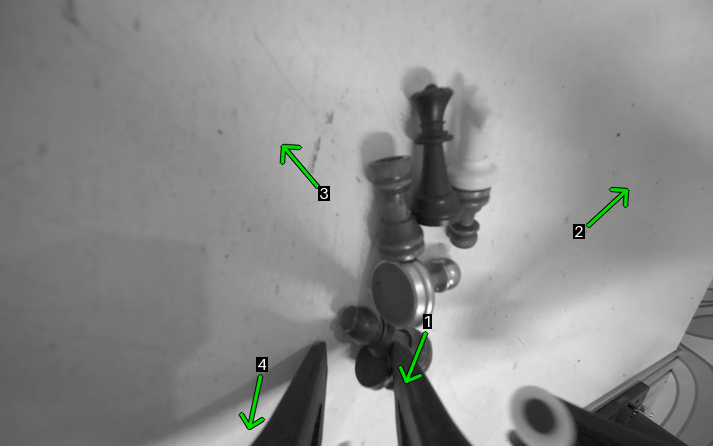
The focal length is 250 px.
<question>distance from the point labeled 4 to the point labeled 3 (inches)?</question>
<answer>About 3.8 in</answer>
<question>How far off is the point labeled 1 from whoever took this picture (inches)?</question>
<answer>About 3.0 in</answer>
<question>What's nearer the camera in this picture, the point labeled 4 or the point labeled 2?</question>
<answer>The point labeled 4</answer>
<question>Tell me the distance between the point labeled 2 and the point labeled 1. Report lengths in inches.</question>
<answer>About 8.4 in</answer>
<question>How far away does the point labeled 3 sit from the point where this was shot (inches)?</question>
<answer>About 2.8 in</answer>
